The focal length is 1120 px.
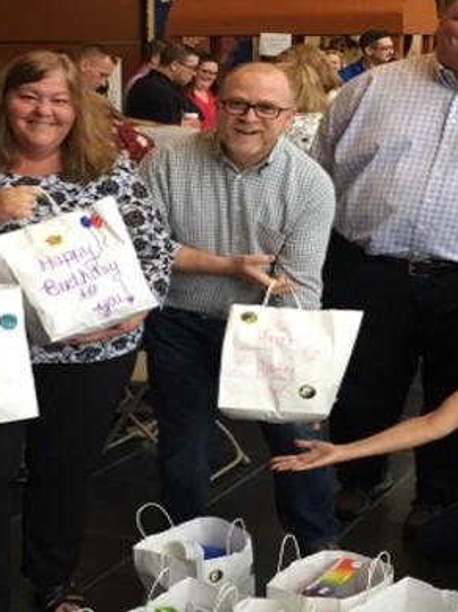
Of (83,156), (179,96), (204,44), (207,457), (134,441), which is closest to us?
(83,156)

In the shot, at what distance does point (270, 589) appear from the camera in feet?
7.98

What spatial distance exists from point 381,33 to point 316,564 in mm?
4635

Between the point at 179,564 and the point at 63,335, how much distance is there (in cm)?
66

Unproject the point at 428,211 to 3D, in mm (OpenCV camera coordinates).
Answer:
(550, -261, 3124)

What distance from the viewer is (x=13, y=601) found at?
292cm

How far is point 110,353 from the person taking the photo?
2.60 m

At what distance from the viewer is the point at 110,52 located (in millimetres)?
10509

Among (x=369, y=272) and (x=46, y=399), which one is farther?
(x=369, y=272)

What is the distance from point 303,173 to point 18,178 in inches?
27.5

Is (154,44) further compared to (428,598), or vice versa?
(154,44)

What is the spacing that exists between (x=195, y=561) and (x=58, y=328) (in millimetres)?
681

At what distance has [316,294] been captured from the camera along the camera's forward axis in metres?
2.78

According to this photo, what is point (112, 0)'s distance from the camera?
10414 mm

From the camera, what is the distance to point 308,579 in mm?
2600

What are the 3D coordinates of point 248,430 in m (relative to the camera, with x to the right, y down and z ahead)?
(0.08, 0.48, 4.34)

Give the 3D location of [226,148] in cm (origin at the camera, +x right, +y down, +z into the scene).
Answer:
(-1, -38, 269)

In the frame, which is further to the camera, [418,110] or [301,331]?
[418,110]

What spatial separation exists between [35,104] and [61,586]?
125 centimetres

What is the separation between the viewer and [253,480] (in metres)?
3.82

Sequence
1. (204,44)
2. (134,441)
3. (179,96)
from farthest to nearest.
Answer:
(204,44)
(179,96)
(134,441)

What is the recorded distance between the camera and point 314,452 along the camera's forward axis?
275 centimetres

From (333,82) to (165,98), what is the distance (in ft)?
3.33
